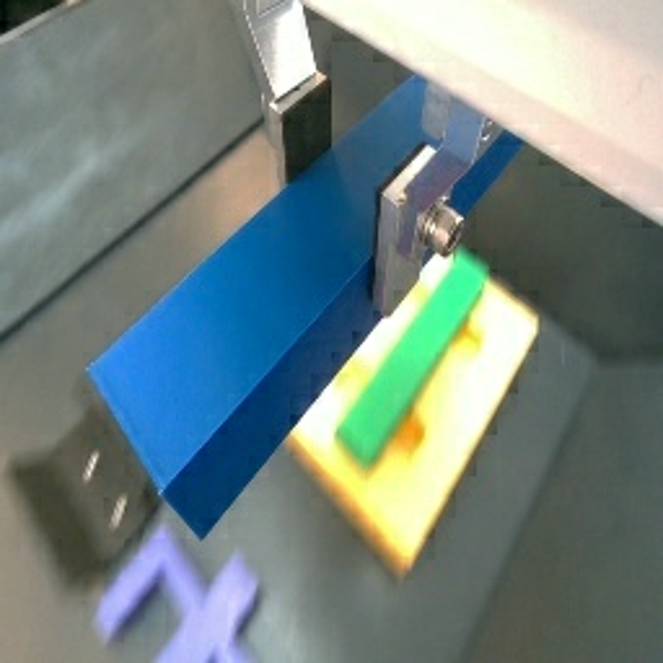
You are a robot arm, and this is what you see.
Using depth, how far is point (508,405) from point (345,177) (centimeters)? 37.2
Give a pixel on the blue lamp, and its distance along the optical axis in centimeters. no blue lamp in view
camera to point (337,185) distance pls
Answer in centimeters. 13.6
